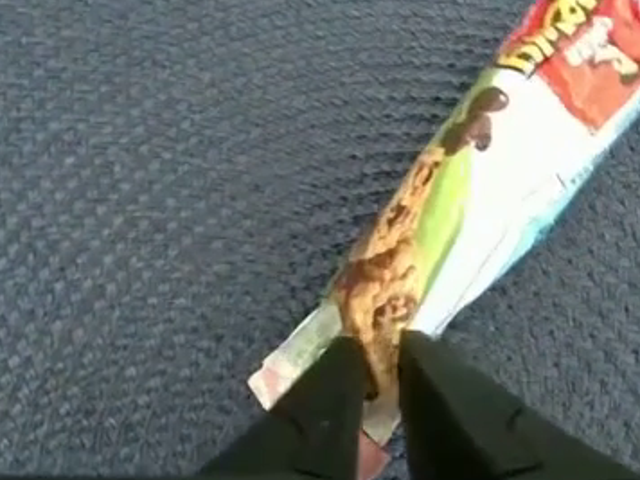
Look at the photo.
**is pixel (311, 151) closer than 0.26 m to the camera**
Yep.

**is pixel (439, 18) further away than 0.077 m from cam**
Yep.

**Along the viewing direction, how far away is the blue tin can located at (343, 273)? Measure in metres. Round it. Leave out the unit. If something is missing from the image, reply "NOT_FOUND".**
NOT_FOUND

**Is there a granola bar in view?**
Yep.

